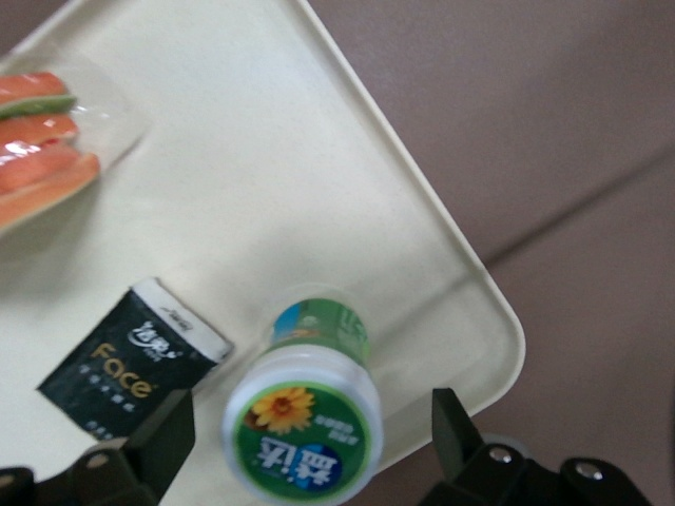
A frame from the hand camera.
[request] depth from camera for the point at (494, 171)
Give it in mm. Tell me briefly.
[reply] From the viewpoint of this photo, the point at (494, 171) is 198 mm away.
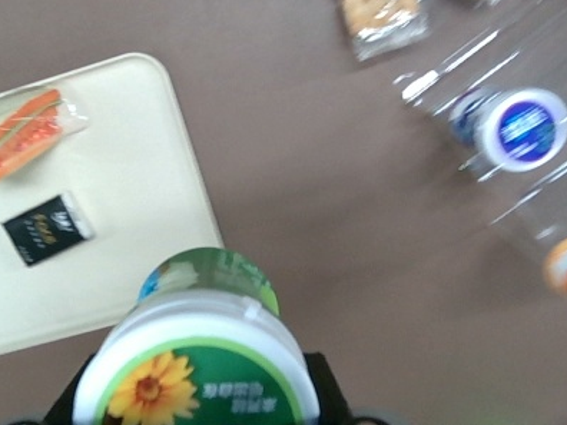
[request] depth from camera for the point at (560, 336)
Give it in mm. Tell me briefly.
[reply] From the viewpoint of this photo, the point at (560, 336) is 616 mm away.
